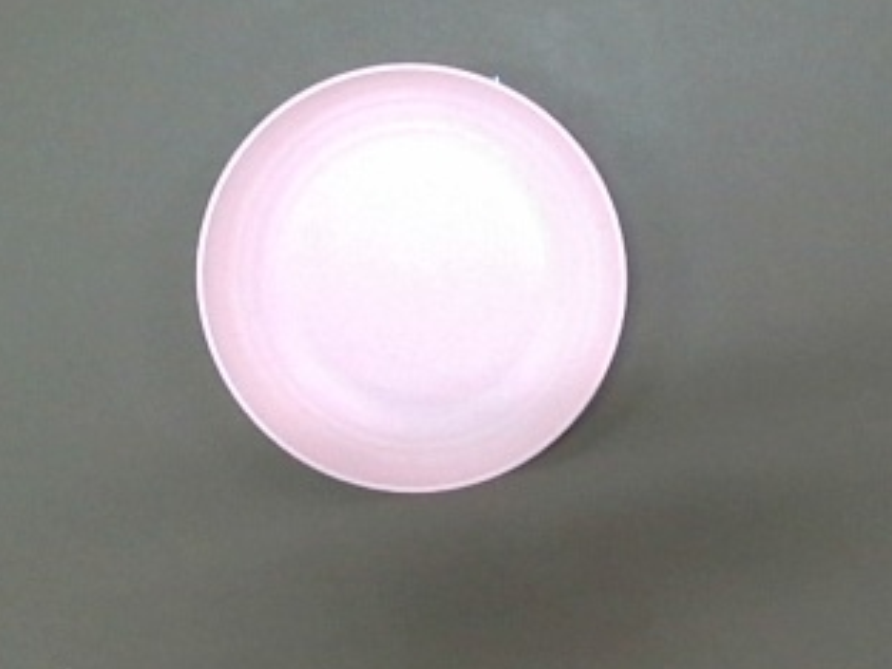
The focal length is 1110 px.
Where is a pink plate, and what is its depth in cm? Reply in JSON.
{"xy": [408, 246], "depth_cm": 52.3}
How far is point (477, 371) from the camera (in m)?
0.525
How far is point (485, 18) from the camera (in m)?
0.519
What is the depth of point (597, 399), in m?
0.536
